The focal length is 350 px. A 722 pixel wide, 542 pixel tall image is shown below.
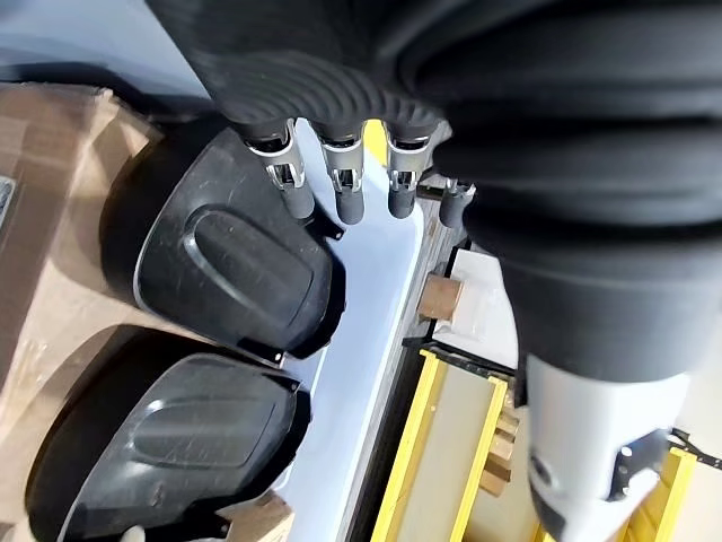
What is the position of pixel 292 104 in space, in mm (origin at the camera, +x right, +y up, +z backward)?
(-18, 45, -86)

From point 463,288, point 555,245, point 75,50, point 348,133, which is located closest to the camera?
point 555,245

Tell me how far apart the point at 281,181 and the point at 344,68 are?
89mm

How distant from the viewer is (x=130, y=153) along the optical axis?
0.606ft

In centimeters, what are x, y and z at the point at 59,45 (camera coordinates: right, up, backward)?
(-14.9, 11.9, -16.8)

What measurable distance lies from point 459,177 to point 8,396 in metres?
0.239

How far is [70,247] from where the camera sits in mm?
177

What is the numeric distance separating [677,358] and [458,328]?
1.387 m

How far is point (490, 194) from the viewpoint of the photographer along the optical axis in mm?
60

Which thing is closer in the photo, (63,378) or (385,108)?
(385,108)

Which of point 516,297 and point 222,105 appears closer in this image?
point 516,297

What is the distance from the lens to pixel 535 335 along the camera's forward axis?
0.064 meters

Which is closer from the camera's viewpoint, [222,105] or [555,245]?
[555,245]

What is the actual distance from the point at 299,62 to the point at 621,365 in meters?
0.079

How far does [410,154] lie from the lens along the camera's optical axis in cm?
14.6

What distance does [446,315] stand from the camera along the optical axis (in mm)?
1331

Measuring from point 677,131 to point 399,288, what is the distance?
34.6 centimetres

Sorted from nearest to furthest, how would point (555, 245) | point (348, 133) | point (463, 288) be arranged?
point (555, 245) < point (348, 133) < point (463, 288)

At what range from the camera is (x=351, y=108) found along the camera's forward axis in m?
0.085

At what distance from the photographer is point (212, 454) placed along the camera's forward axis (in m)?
0.313

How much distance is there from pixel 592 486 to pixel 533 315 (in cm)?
3.4

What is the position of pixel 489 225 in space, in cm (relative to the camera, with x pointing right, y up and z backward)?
(2.1, 1.2, -6.2)

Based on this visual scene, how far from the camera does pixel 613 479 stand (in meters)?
0.064
